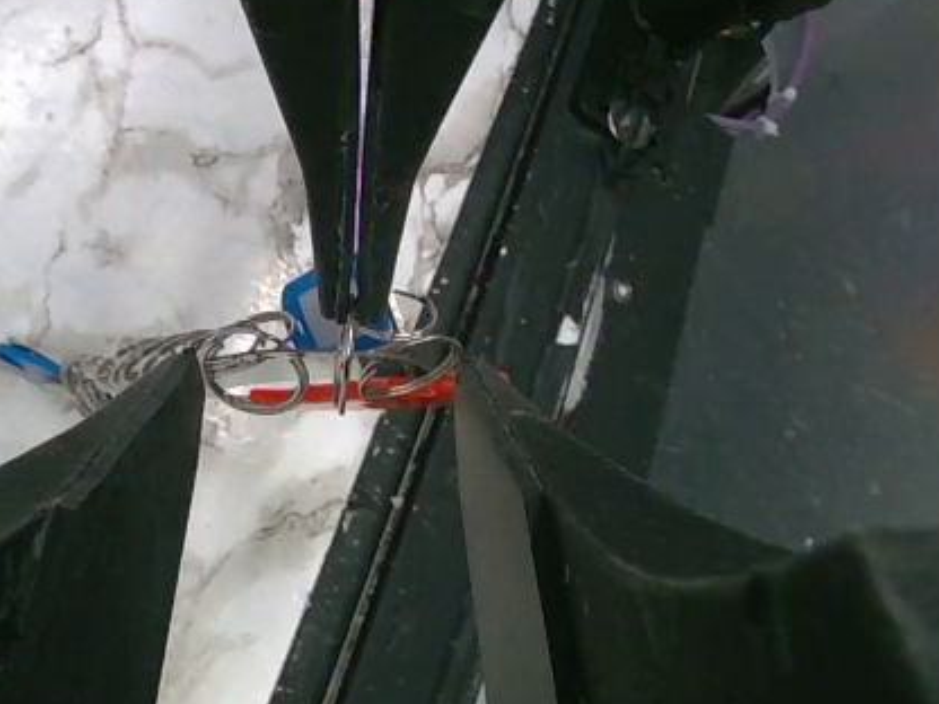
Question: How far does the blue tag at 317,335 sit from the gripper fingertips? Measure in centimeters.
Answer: 3.1 centimeters.

